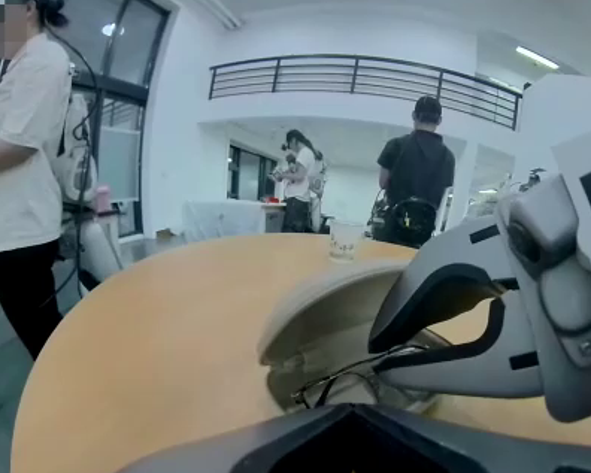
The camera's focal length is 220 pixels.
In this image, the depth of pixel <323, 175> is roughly 96.2 inches.
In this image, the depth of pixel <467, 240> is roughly 3.7 inches.
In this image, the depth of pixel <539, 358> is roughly 1.7 inches.
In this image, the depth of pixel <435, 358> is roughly 3.5 inches.
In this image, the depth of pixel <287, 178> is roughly 92.9 inches.
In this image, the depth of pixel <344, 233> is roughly 18.7 inches.
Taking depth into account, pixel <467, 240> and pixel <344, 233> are 15.0 inches apart.
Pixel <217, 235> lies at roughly 92.6 inches from the camera.
